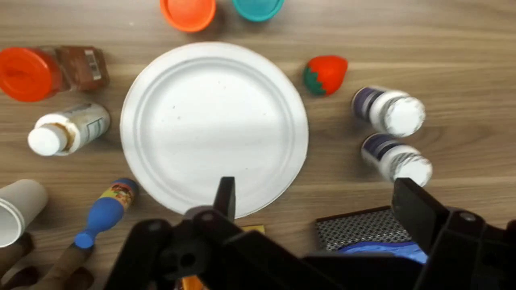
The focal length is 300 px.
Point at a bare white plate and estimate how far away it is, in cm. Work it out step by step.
Pixel: (214, 123)
Edge pixels: (120, 122), (308, 135)
Apparent span = √((308 - 120)² + (135 - 122)²) = 188 px
True span ≈ 21.9 cm
Distance from the camera = focal length · true span / apparent span = 300 · 21.9 / 188 = 34.9 cm
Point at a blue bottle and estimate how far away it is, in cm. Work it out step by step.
Pixel: (110, 206)
Edge pixels: (94, 203), (116, 223)
Apparent span = √((116 - 94)² + (223 - 203)²) = 30 px
True span ≈ 3.2 cm
Distance from the camera = focal length · true span / apparent span = 300 · 3.2 / 30 = 32.0 cm
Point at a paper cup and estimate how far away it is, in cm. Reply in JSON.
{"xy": [24, 196], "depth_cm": 34.1}
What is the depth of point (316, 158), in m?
0.387
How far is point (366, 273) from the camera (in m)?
0.088
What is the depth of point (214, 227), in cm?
10.9
